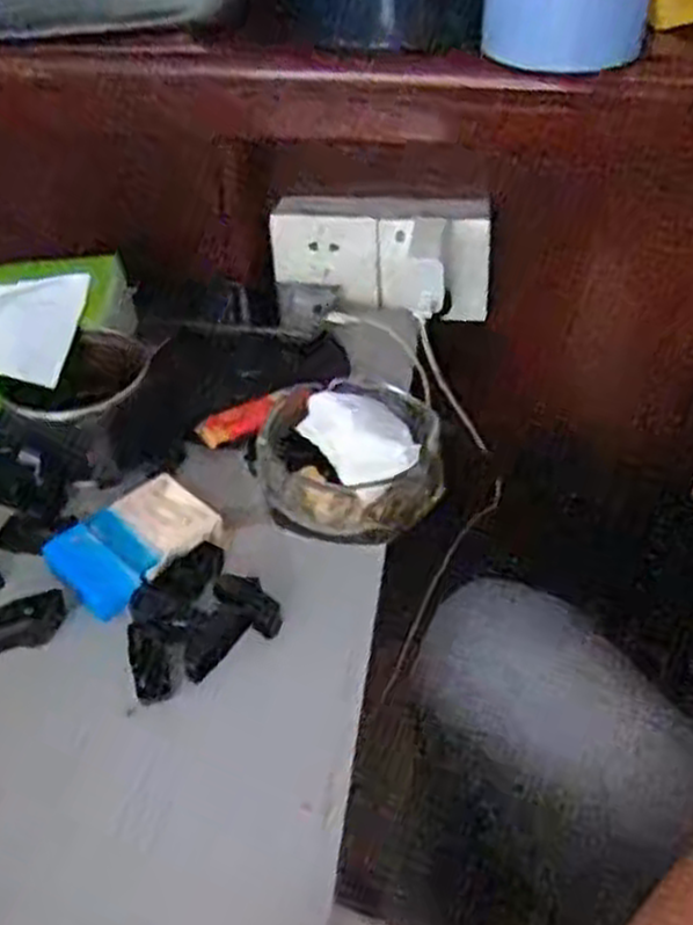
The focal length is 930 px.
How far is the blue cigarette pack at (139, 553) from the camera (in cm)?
54.3
